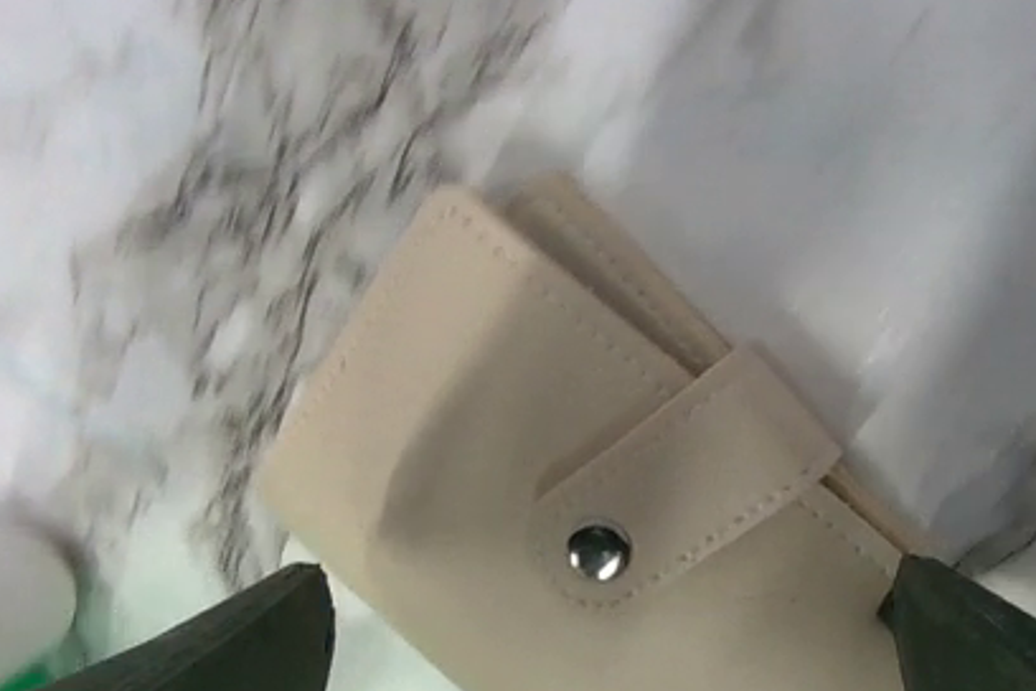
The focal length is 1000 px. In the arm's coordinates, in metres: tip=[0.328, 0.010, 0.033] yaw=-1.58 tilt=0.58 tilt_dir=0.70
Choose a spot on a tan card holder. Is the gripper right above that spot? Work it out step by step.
Tan card holder: at (580, 494)
Going straight down, the gripper lands at: (611, 586)
Error right in the image: about -0.005 m
Error up in the image: about 0.014 m
Image right, in the arm's axes = (cos(yaw), sin(yaw)) = (cos(-1.58), sin(-1.58)) = (-0.009, -1.000)
Image up, in the arm's axes = (-sin(yaw), cos(yaw)) = (1.000, -0.009)
Move = error right * image right + error up * image up = -0.005 * (-0.009, -1.000) + 0.014 * (1.000, -0.009) = (0.014, 0.005) m
Goal = tip + move = (0.328, 0.010) + (0.014, 0.005) = (0.342, 0.015) m
Distance to move = sqrt(0.014^2 + 0.005^2) = 0.015 m
Lined up (within 0.02 m)? 0.015 < 0.02, so yes
